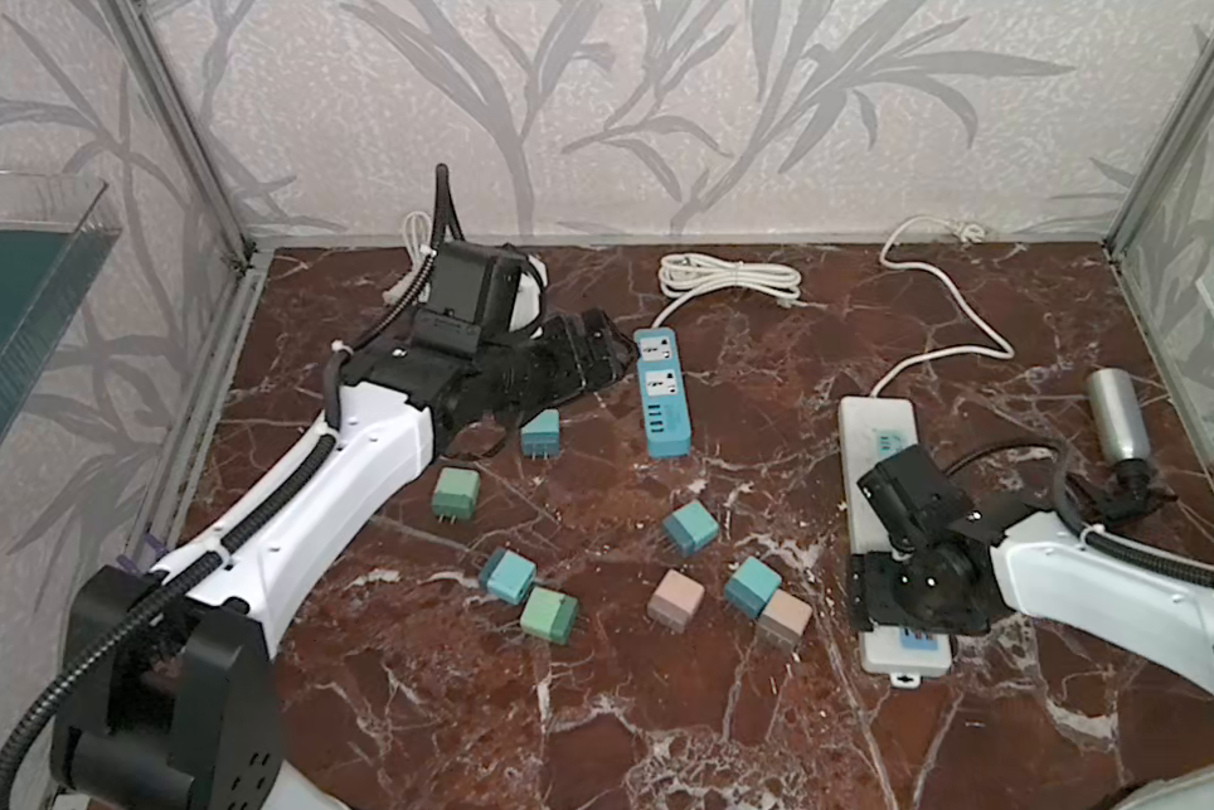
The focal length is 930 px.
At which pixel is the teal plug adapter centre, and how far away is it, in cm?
(693, 525), 95.9 cm
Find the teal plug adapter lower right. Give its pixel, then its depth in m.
(754, 583), 0.918 m
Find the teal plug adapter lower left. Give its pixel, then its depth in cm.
(510, 575), 92.5 cm
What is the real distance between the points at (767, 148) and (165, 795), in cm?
95.3
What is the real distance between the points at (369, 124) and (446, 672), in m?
0.654
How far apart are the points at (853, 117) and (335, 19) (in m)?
0.621
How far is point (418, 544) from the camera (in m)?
0.973
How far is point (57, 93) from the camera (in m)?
0.923
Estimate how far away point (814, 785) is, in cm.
82.0
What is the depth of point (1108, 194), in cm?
123.6
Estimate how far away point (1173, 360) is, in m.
1.178
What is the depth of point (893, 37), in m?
1.067
